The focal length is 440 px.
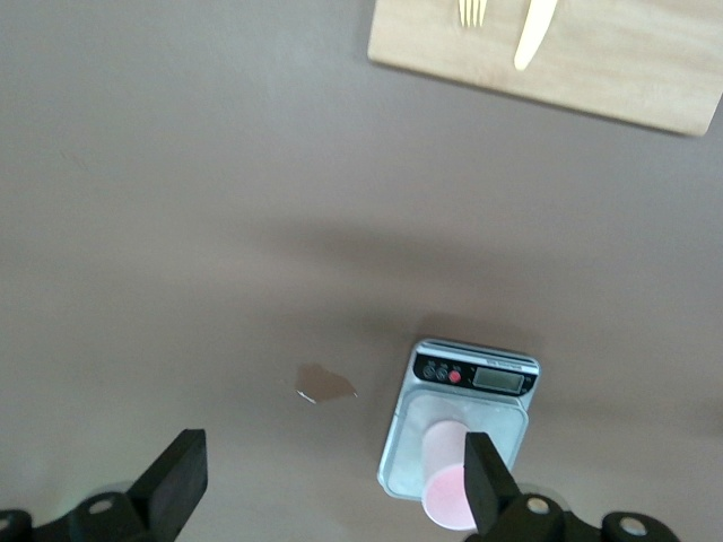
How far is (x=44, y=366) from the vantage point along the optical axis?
0.478 metres

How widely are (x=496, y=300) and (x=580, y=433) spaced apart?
0.693 feet

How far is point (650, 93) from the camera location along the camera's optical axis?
0.402 meters

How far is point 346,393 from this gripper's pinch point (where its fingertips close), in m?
0.346

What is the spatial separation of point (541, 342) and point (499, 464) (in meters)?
0.399

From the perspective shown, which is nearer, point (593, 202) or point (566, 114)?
point (566, 114)

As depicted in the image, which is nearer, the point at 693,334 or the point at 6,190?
the point at 6,190

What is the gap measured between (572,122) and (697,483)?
49.4 centimetres

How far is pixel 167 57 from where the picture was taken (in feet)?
1.282

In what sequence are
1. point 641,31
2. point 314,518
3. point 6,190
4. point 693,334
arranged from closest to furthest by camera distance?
point 641,31 < point 6,190 < point 693,334 < point 314,518

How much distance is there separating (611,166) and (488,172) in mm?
124

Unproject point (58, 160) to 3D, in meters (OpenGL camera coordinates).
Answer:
(-0.293, 0.110, -0.414)

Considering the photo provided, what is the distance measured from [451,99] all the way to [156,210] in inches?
12.03

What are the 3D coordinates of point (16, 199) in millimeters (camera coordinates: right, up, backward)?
(-340, 75, -423)

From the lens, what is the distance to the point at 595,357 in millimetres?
498

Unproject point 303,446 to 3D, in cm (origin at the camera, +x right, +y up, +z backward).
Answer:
(-7.4, -20.4, -52.2)

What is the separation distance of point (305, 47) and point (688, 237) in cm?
43.3

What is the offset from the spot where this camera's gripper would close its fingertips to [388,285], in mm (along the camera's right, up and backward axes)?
(35, 53, -300)

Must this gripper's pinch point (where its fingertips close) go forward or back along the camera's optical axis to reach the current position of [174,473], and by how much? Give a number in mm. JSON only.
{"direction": "back", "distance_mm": 40}

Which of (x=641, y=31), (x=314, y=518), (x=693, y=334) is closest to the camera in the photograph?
(x=641, y=31)

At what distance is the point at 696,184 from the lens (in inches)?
17.32

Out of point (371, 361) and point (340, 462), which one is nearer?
point (371, 361)

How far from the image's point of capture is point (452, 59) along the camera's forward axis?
1.276 ft

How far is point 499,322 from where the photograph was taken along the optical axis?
18.93 inches

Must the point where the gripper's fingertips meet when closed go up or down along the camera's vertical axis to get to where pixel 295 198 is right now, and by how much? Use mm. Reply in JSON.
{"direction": "up", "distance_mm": 139}

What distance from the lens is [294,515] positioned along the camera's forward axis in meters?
0.553

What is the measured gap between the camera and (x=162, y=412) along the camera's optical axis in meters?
0.501
